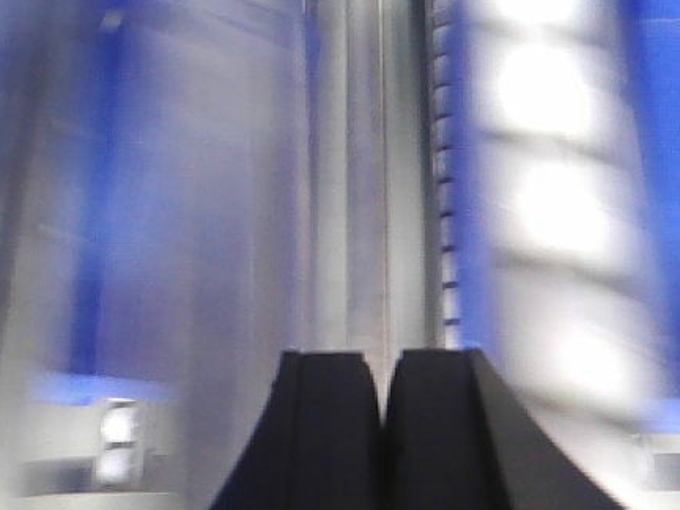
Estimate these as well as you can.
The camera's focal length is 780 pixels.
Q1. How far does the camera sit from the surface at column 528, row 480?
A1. Depth: 8.2 cm.

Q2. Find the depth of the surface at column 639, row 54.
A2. 78.9 cm, roughly.

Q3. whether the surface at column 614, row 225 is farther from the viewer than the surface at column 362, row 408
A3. yes

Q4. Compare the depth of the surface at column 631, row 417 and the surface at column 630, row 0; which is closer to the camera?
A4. Looks like the surface at column 631, row 417.

